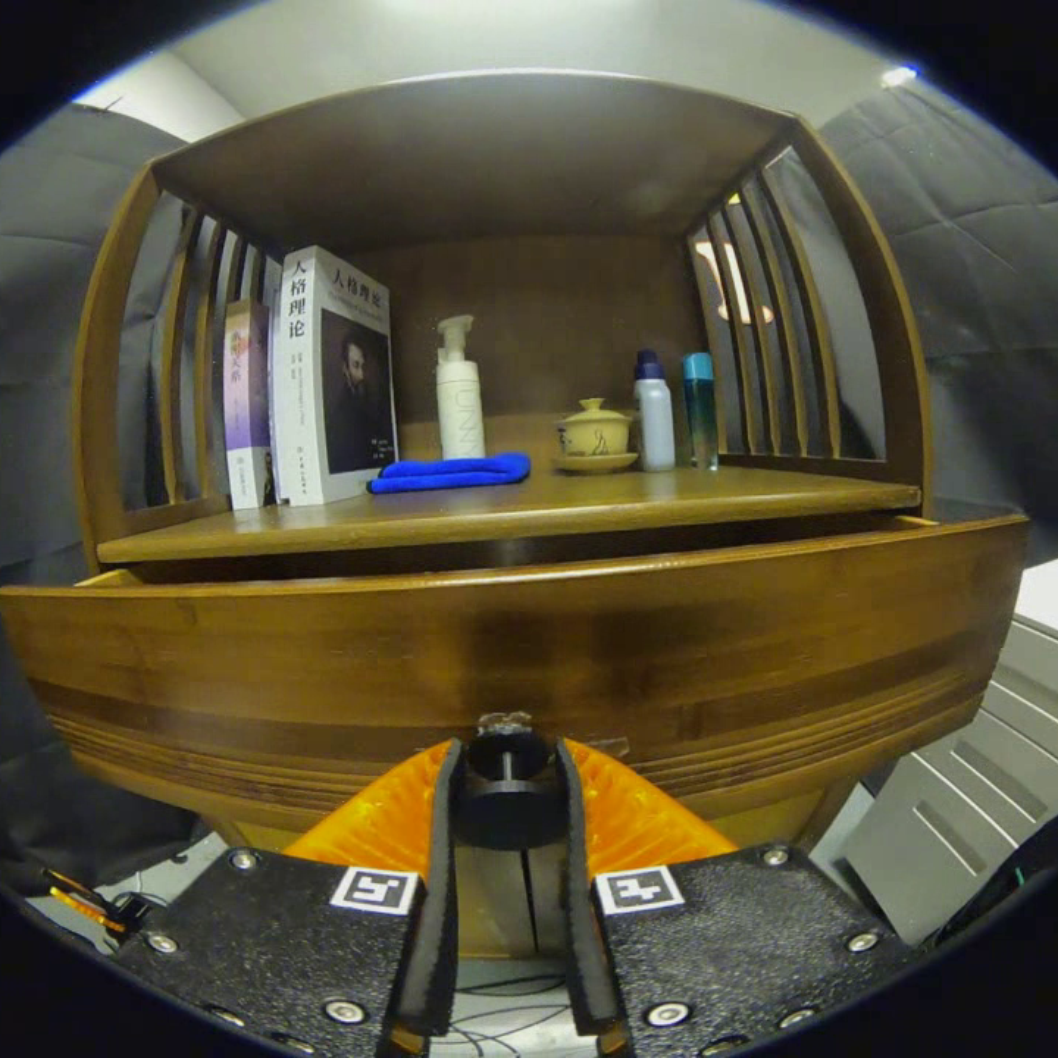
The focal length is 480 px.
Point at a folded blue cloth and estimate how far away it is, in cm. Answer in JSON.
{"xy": [451, 473], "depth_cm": 40.8}
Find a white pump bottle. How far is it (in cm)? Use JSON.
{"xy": [459, 390], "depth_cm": 43.1}
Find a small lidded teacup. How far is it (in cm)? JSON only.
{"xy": [594, 434], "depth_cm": 42.1}
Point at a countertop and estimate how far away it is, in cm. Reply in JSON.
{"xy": [495, 522], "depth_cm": 22.0}
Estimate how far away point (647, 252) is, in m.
0.473
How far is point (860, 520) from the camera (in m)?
0.223
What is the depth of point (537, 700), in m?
0.144
